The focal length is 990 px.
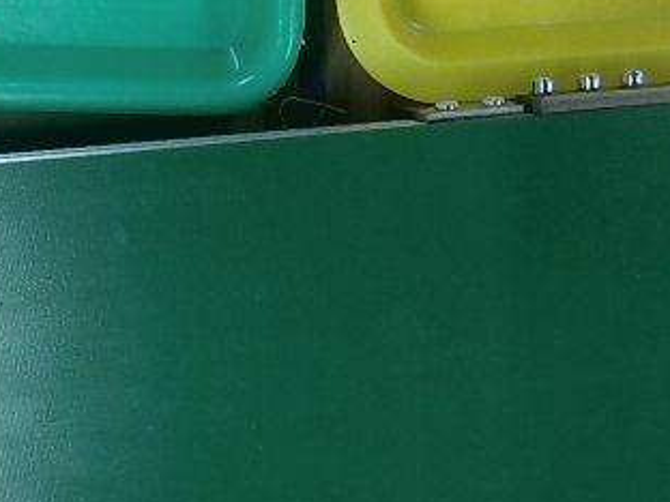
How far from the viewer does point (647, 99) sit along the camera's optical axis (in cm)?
31.6

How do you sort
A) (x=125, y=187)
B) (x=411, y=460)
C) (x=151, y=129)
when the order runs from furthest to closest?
1. (x=151, y=129)
2. (x=411, y=460)
3. (x=125, y=187)

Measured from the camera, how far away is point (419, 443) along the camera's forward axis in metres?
0.332

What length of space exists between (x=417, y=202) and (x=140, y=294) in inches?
3.67

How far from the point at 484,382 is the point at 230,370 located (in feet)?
0.277

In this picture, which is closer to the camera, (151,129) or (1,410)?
(1,410)

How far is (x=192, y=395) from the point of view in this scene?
1.065 ft

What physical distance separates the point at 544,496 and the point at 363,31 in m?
0.171

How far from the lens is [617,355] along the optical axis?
33.1 centimetres

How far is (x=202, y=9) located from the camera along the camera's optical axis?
1.188ft

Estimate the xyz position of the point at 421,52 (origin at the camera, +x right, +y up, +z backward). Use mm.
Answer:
(30, 68, -351)

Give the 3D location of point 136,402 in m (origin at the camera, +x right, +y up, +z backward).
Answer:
(-0.066, -0.050, -0.324)

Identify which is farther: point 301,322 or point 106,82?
point 106,82

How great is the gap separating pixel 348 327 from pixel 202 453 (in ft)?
0.214

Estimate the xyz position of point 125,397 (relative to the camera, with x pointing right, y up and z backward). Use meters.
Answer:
(-0.069, -0.048, -0.324)

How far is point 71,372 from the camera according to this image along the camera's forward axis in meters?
0.321

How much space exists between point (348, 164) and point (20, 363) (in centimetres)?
12.4

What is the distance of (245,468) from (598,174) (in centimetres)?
15.0

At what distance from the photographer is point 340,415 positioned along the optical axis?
0.329 meters

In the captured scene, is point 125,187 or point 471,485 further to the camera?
point 471,485

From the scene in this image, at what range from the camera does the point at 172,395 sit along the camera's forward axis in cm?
32.4

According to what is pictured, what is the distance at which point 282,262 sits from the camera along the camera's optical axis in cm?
31.8

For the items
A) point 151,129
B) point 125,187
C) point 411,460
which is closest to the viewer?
point 125,187
